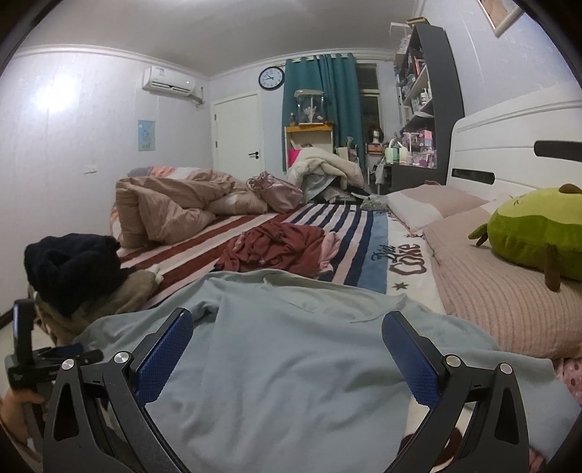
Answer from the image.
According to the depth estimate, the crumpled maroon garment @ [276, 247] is five hundred seventy-six millimetres from the camera.
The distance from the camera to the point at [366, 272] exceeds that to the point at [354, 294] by one hundred fourteen millimetres.
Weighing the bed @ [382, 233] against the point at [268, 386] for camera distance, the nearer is the point at [268, 386].
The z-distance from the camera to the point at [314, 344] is two hundred ninety-nine millimetres.
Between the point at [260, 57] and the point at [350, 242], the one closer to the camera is the point at [350, 242].
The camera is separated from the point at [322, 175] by one thousand nine hundred four millimetres.
